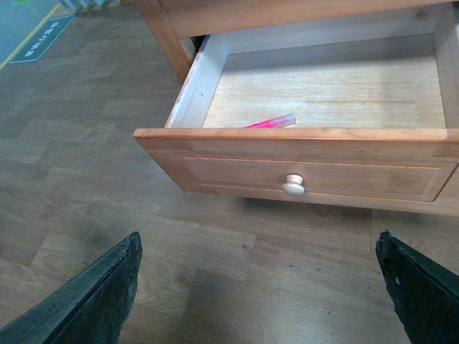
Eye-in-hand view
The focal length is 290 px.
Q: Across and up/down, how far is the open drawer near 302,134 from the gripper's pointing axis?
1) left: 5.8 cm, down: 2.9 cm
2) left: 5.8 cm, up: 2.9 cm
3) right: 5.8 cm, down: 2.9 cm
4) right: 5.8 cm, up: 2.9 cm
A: 3
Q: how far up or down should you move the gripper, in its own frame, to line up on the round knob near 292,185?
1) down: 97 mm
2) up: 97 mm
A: 1
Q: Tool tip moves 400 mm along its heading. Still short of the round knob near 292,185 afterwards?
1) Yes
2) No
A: 2
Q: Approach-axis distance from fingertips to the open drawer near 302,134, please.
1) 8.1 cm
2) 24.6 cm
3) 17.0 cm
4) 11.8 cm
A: 3
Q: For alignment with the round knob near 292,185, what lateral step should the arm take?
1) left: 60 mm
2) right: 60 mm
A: 2
